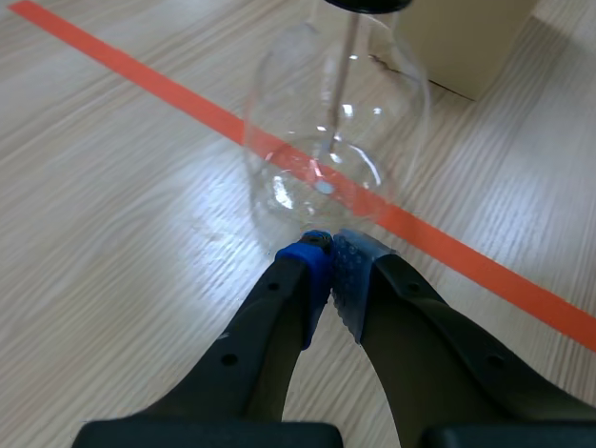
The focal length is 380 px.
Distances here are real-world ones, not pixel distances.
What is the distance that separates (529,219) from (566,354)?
0.274 feet

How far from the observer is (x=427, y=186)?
9.48 inches

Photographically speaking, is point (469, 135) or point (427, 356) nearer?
point (427, 356)

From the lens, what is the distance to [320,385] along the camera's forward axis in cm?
17.0

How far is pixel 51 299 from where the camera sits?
184 millimetres

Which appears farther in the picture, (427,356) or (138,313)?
(138,313)

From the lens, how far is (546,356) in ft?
0.602

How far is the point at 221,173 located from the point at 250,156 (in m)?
0.023

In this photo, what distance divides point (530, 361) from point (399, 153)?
145mm

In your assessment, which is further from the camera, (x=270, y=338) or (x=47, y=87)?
(x=47, y=87)

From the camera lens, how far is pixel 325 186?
232 millimetres

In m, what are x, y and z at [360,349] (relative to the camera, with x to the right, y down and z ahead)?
(0.030, 0.061, 0.180)

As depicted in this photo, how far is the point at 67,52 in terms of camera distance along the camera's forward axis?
0.945ft

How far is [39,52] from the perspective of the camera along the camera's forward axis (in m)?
0.285

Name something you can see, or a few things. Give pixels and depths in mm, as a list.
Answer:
- flask (328, 167): 241 mm

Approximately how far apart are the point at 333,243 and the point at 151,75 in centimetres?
22.8

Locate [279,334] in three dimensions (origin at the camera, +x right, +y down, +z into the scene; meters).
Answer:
(-0.004, 0.024, 0.080)

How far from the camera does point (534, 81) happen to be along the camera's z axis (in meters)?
0.311
